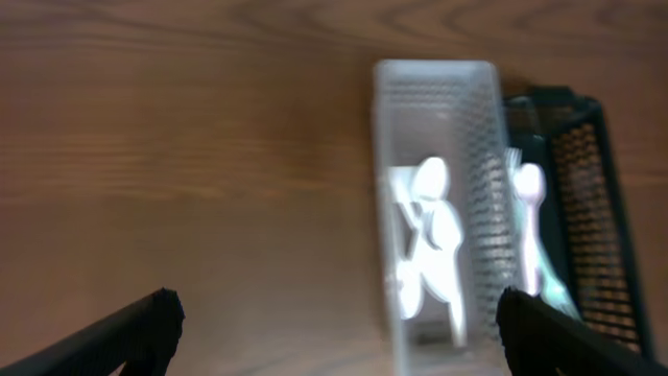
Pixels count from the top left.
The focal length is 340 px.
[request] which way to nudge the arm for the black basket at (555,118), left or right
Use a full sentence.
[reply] In the photo, the black basket at (555,118) is found to the right of the gripper.
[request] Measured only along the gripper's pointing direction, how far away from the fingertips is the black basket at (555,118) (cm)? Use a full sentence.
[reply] Looking down the gripper's axis, the fingertips are behind the black basket at (555,118) by 32.5 cm.
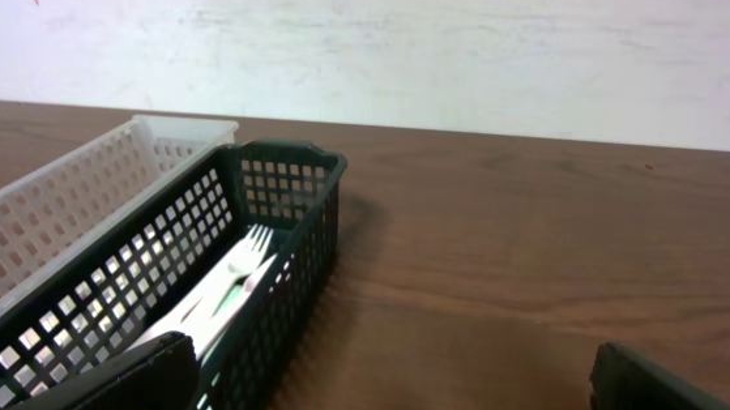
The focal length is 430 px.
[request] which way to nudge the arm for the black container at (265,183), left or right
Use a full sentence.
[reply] In the photo, the black container is found to the left of the gripper.
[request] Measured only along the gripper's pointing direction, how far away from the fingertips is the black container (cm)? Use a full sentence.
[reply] Looking down the gripper's axis, the fingertips are behind the black container by 29.3 cm.
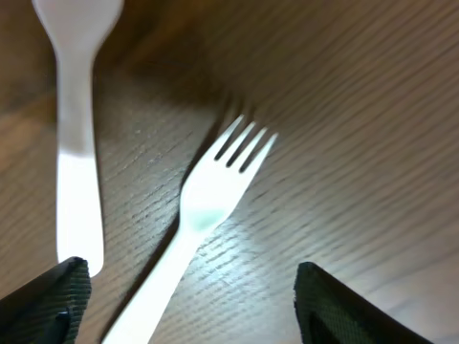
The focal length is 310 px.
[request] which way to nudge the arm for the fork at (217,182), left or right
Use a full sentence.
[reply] In the photo, the fork at (217,182) is found to the right of the gripper.
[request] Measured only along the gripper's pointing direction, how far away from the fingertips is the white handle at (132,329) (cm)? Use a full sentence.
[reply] Looking down the gripper's axis, the fingertips are behind the white handle at (132,329) by 4.8 cm.
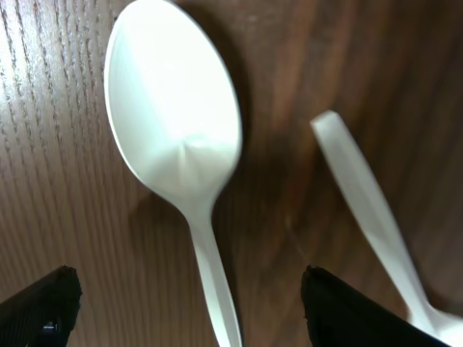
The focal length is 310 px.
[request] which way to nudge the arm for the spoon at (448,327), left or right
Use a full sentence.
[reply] In the photo, the spoon at (448,327) is found to the right of the gripper.
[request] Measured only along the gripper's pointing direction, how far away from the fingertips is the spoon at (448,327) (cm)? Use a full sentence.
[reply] Looking down the gripper's axis, the fingertips are behind the spoon at (448,327) by 2.5 cm.
